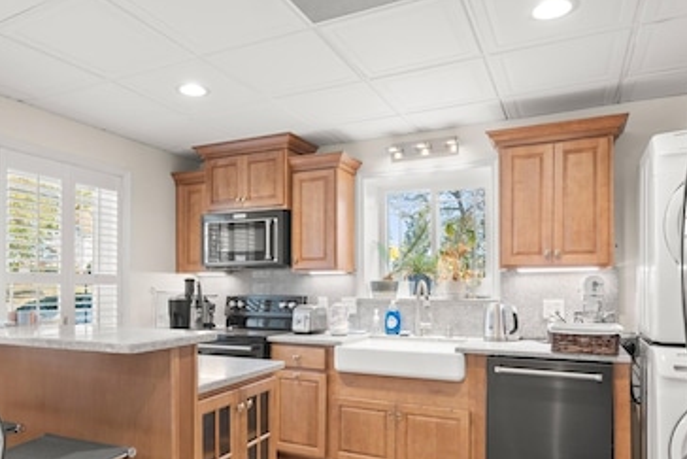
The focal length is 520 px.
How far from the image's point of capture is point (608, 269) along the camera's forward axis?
3.61m

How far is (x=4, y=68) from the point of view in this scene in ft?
9.48

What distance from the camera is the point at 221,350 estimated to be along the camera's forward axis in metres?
4.01

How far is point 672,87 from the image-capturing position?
3.38 meters

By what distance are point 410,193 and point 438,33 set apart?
1.88 m

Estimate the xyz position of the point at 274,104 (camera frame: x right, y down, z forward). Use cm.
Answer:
(-47, -82, 352)

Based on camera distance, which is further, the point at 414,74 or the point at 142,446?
the point at 414,74

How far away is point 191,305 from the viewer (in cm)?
443

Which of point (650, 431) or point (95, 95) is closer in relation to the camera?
point (650, 431)

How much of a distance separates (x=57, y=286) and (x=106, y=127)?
50.3 inches

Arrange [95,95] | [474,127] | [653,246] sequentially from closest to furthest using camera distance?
[653,246], [95,95], [474,127]

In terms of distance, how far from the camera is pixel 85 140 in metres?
3.91

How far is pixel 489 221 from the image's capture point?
158 inches

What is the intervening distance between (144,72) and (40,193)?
4.32 feet

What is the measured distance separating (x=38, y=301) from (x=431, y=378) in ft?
8.96

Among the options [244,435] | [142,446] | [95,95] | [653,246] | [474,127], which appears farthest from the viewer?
[474,127]

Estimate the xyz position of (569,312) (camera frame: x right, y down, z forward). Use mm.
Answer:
(1571, 597, 3677)

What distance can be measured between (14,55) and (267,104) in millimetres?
1460

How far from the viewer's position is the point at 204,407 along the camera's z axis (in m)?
1.95

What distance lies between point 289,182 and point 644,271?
2535 mm

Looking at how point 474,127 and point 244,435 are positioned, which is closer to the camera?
point 244,435

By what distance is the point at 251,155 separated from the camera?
4298 millimetres

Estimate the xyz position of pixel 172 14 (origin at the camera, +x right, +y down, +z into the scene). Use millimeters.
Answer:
(-765, -944, 2342)
